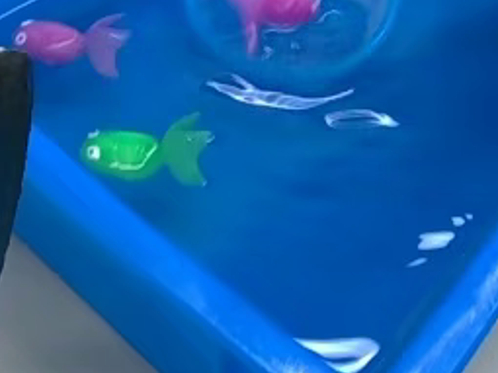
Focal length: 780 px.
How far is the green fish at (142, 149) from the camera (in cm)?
23.2
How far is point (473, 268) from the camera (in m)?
0.157
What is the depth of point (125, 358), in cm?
20.2
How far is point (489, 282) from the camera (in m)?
0.153
